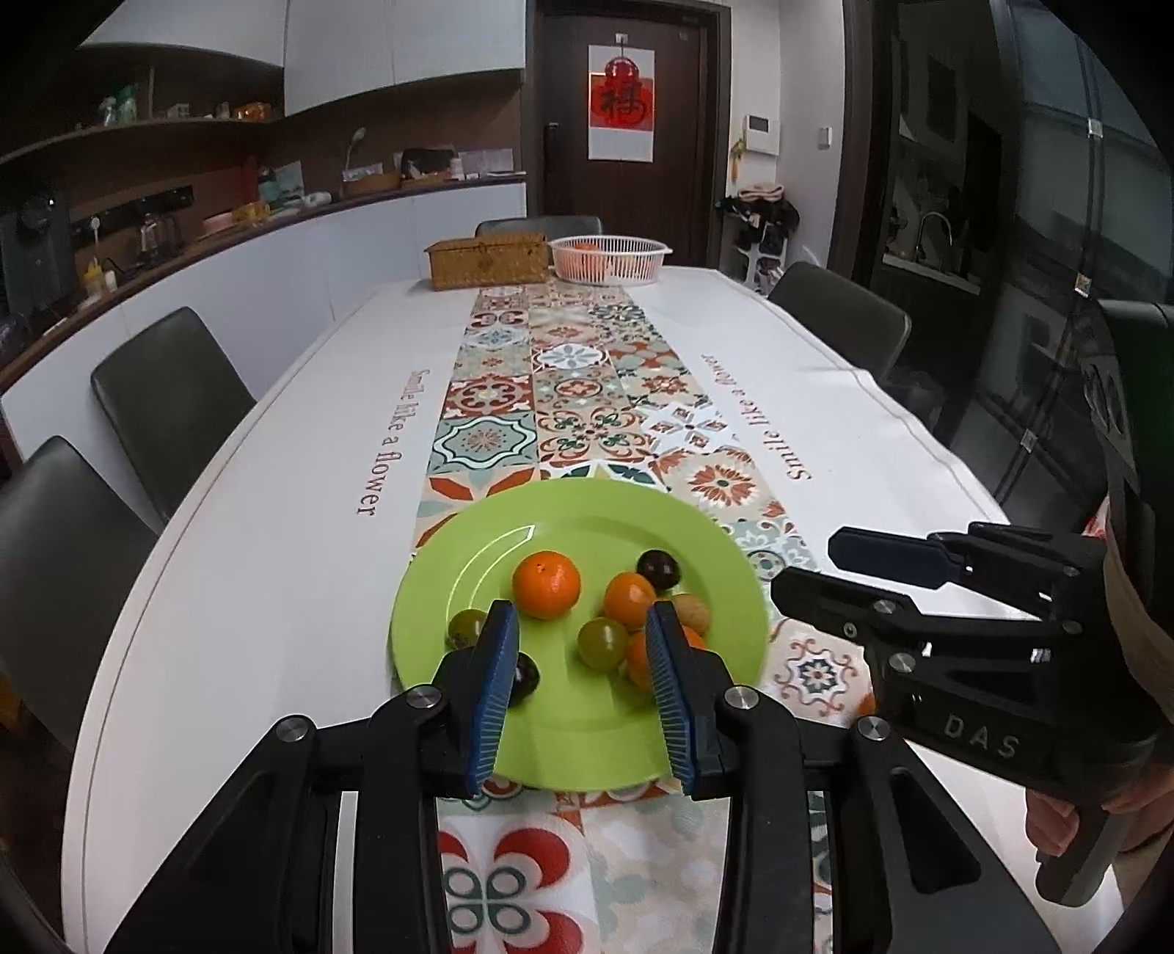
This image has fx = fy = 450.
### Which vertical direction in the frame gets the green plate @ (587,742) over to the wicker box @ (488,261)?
up

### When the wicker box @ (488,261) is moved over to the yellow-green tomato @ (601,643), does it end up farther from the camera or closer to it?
closer

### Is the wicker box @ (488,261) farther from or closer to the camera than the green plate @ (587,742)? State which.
farther

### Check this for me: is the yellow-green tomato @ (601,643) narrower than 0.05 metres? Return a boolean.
true

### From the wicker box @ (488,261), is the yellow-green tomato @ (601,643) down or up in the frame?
down

